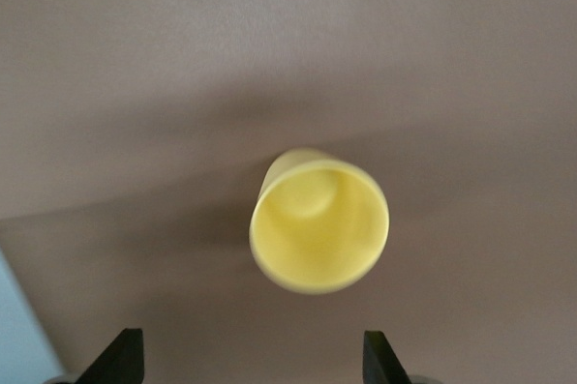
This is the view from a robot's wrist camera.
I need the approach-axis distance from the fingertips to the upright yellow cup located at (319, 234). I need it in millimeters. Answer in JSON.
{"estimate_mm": 113}
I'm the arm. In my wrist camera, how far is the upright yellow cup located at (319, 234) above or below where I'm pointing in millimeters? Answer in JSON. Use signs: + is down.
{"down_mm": -23}
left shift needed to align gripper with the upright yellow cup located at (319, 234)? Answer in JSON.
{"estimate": false}
